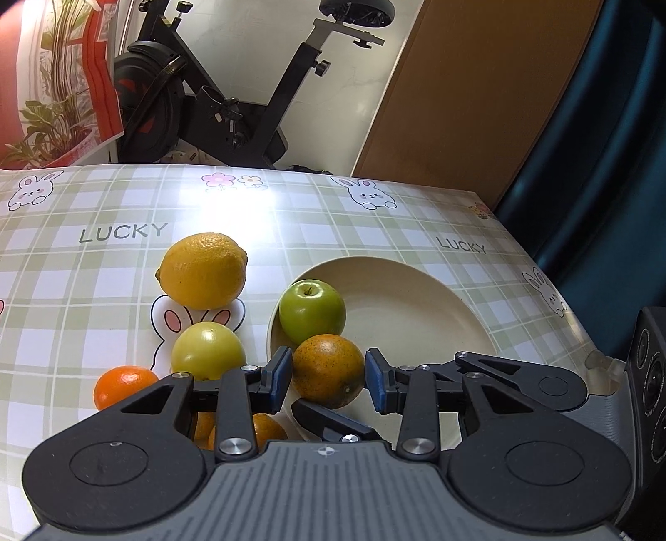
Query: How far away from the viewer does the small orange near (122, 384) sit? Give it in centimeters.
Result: about 13.4 centimeters
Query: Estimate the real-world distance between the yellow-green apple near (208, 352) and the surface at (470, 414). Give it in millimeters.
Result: about 132 millimeters
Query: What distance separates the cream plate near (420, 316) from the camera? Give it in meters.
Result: about 0.270 meters
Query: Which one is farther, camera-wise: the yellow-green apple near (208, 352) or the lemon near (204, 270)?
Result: the lemon
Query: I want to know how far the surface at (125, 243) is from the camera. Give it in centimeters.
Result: about 23.6 centimeters
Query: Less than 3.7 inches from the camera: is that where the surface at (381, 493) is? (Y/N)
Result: Y
